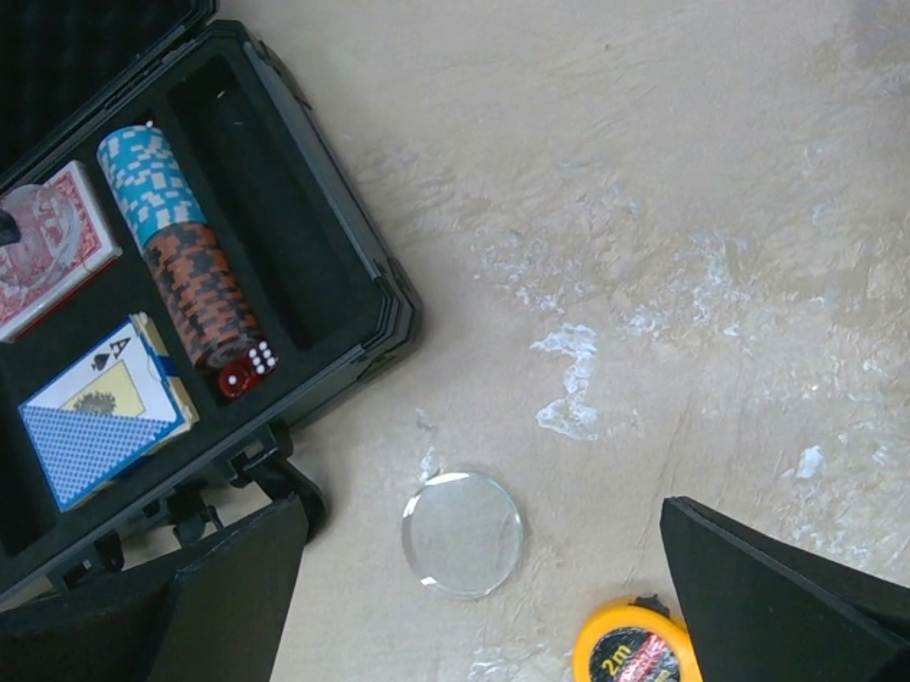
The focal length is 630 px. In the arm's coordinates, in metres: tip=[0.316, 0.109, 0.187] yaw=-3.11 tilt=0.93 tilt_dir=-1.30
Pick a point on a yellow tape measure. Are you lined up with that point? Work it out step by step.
Yellow tape measure: at (635, 655)
Spot straight below the gripper: (589, 476)
Error right in the picture ≈ 0.021 m
Error up in the picture ≈ -0.079 m
Picture right, in the arm's axes = (cos(yaw), sin(yaw)) = (cos(-3.11), sin(-3.11)) = (-1.000, -0.032)
Picture up, in the arm's axes = (-sin(yaw), cos(yaw)) = (0.032, -1.000)
Move = error right × picture right + error up × picture up = 0.021 × (-1.000, -0.032) + (-0.079) × (0.032, -1.000) = (-0.024, 0.078) m
Target = tip + move = (0.316, 0.109) + (-0.024, 0.078) = (0.292, 0.187) m
Length of the move = √((-0.024)² + 0.078²) = 0.082 m
Lined up (within 0.02 m)? 0.082 ≥ 0.02, so no
